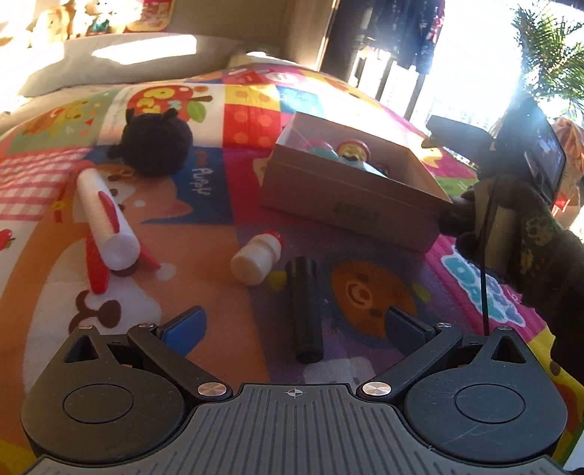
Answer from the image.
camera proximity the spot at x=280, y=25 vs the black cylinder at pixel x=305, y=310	The black cylinder at pixel x=305, y=310.
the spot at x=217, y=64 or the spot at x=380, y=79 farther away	The spot at x=380, y=79.
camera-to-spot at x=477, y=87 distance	1871 mm.
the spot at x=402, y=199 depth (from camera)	258 mm.
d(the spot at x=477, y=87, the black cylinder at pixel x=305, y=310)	2798 mm.
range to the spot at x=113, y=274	170 mm.
